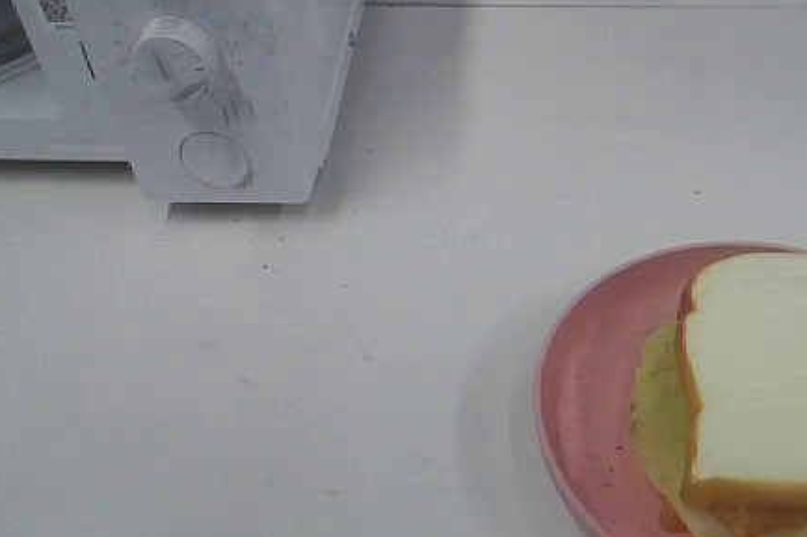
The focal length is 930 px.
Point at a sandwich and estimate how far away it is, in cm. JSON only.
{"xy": [793, 430], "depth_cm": 37.5}
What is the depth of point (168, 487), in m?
0.418
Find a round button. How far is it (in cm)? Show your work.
Location: (214, 160)
Edges: (181, 159), (248, 159)
Apparent span = 248 - 181 = 67 px
True span ≈ 3.5 cm
Depth = focal length × true span / apparent span = 930 × 3.5 / 67 = 48.6 cm
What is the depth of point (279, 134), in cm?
48.5
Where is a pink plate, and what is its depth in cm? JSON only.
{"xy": [594, 346], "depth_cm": 45.4}
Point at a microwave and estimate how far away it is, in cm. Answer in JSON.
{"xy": [198, 77], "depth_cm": 44.0}
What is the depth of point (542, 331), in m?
0.480
